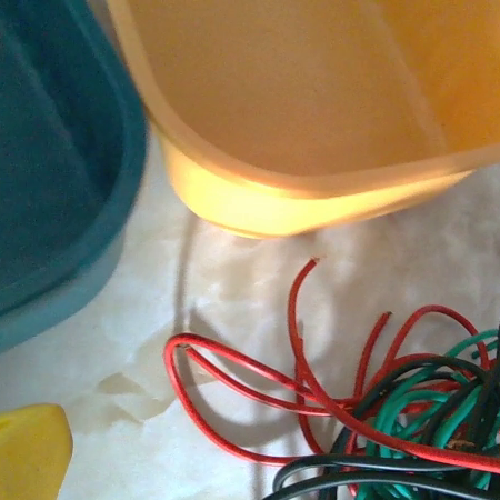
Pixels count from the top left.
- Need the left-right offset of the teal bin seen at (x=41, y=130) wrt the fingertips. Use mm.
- left by 99 mm
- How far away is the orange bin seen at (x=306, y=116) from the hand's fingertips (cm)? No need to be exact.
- 16 cm
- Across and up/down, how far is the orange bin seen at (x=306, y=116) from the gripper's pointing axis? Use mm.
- right by 9 mm, up by 46 mm
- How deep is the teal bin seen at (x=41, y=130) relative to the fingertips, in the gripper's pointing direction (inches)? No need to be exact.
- 4 in
